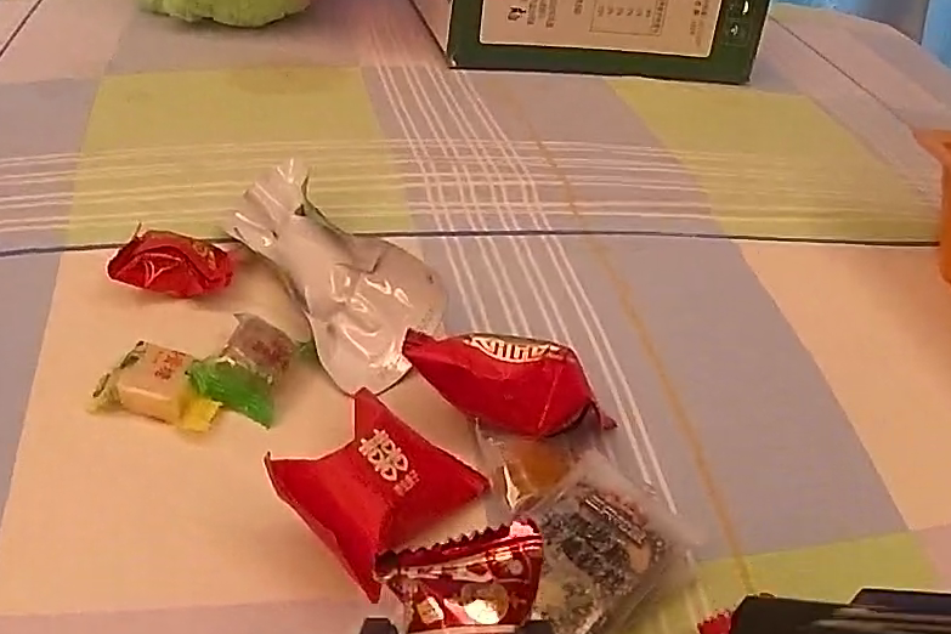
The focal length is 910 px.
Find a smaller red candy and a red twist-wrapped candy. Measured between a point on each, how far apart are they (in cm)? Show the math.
Smaller red candy: at (509, 383), depth ≈ 27.0 cm
Red twist-wrapped candy: at (367, 498), depth ≈ 23.4 cm
Offset across the image ≈ 5.0 cm
Depth offset = 27.0 − 23.4 = 3.6 cm
Total distance = √(offset across the image² + depth offset²) = √(5.0² + 3.6²) = 6.2 cm
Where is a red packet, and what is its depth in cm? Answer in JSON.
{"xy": [469, 592], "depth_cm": 15.1}
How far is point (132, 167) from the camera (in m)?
0.389
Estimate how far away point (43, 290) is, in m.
0.323
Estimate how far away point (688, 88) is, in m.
0.528
